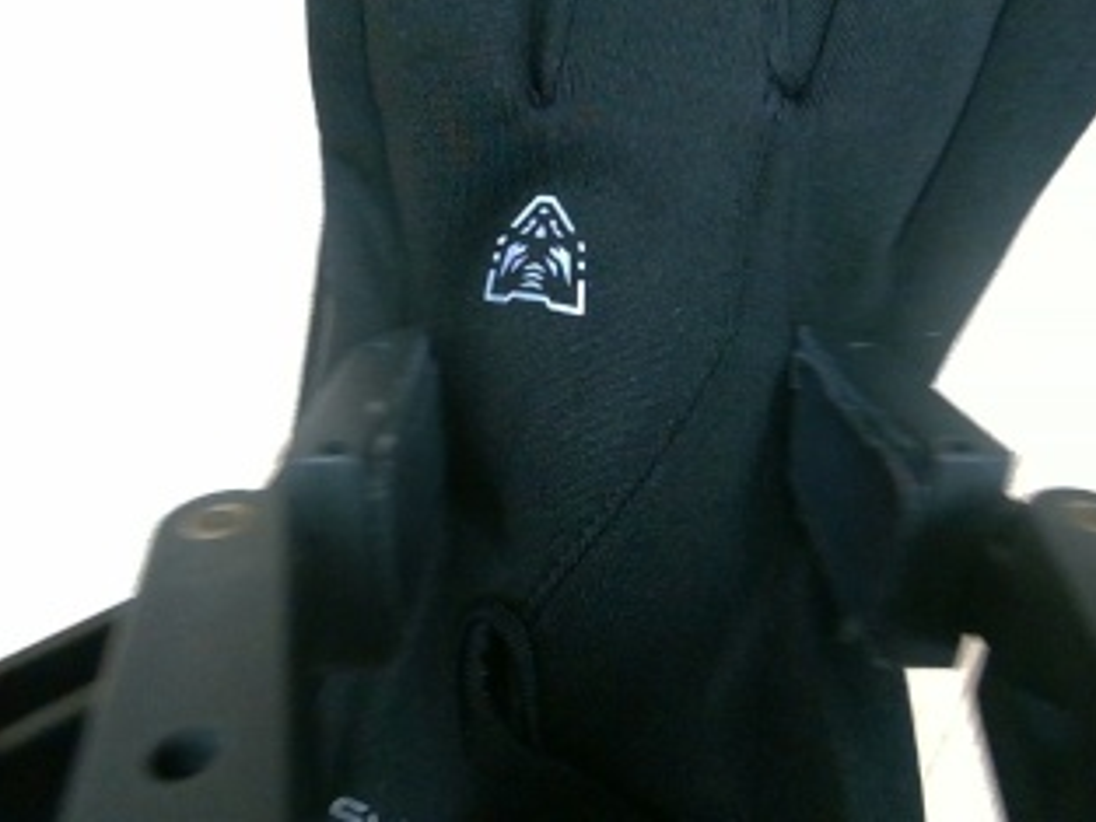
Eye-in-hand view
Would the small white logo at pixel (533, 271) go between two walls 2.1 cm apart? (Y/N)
Y

